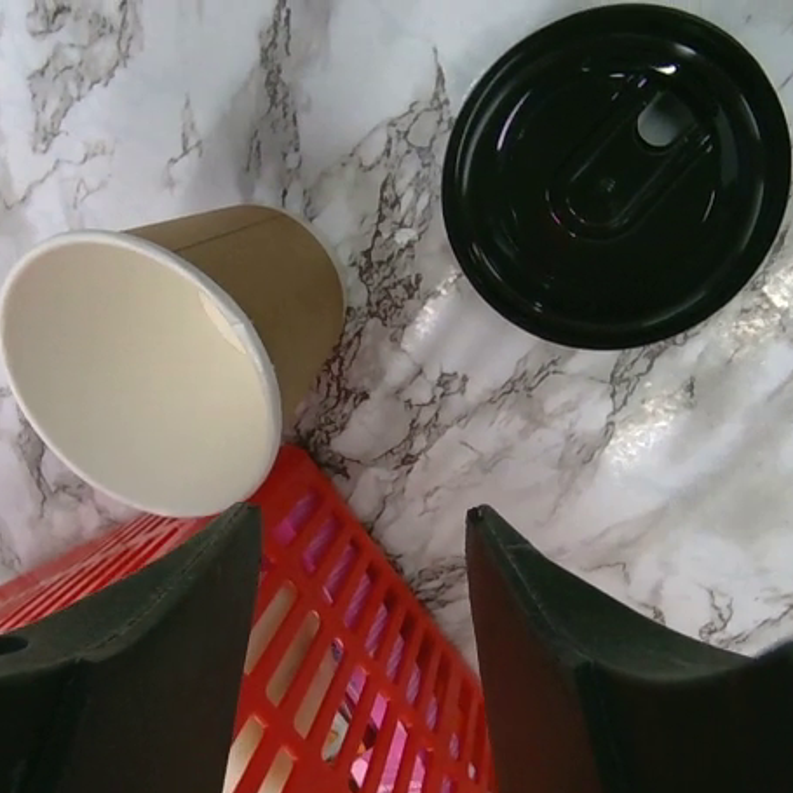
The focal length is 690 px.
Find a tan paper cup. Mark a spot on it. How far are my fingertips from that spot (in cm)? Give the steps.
Where the fingertips would meet: at (362, 512), depth: about 14.9 cm
Tan paper cup: at (168, 344), depth: about 23.1 cm
Ahead = object depth - fingertip depth = 23.1 - 14.9 = 8.2 cm
Right of the fingertips: about -6.9 cm
Down from the fingertips: about -4.7 cm
Distance = sqrt(ahead^2 + right^2 + down^2) = sqrt(8.2^2 + (-6.9)^2 + (-4.7)^2) = 11.7 cm
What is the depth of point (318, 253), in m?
0.233
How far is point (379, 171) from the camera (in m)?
0.233
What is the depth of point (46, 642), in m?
0.072
